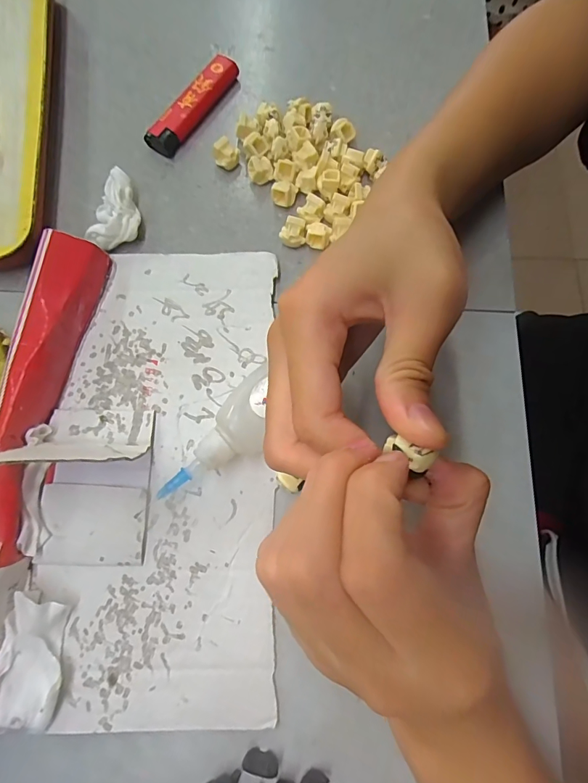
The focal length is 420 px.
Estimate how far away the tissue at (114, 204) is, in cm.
24.6
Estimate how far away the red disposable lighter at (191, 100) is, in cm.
26.9
